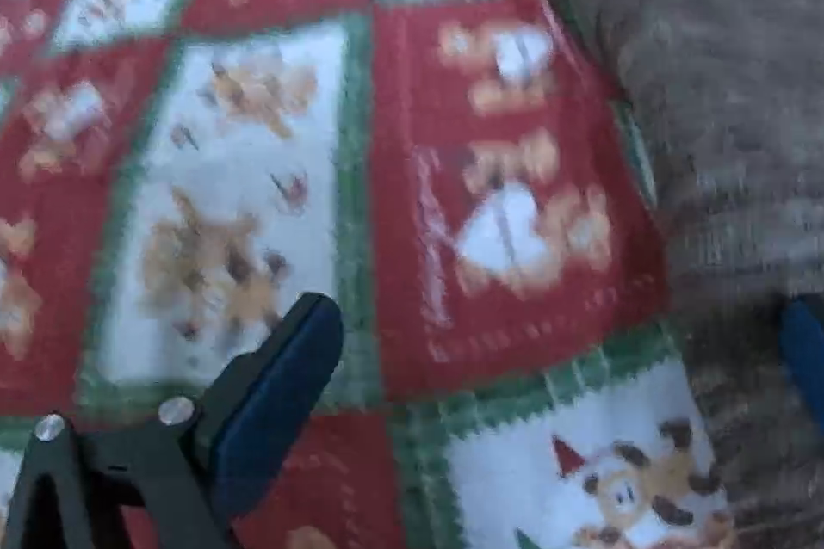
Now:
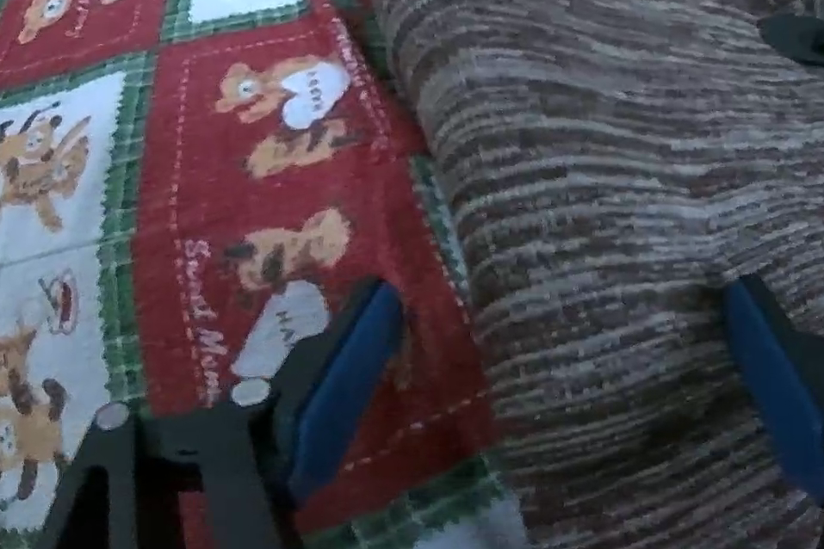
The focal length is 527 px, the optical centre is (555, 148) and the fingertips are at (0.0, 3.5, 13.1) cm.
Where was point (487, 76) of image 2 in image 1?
[673, 43]
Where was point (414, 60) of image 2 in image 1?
[611, 29]
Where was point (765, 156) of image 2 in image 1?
out of view
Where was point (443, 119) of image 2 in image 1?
[639, 73]
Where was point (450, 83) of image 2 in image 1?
[643, 47]
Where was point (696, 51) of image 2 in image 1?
out of view
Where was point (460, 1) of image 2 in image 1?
out of view
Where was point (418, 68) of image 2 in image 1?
[615, 35]
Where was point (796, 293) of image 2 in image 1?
out of view
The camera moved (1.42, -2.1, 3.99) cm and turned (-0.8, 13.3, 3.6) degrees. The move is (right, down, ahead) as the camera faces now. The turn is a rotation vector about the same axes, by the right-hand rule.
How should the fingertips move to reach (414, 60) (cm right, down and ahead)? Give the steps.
Same point in image 1: (611, 29)
Lens distortion: too large to triangulate
Depth ≈ 13.9 cm
Right of the camera ≈ -3.9 cm
Down from the camera ≈ -2.4 cm
Offset = (right, down, depth) - fingertips = (-3.9, -2.4, 13.9) - (0.0, 3.5, 13.1) = (-3.9, -5.9, 0.8) cm
Between the fingers? no
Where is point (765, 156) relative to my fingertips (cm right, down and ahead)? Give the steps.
Same point in image 1: out of view, so can't triangulate
Depth ≈ 14.2 cm
Right of the camera ≈ 6.0 cm
Down from the camera ≈ 0.2 cm
Offset = (right, down, depth) - fingertips = (6.0, 0.2, 14.2) - (0.0, 3.5, 13.1) = (6.0, -3.3, 1.1) cm
Between the fingers? no
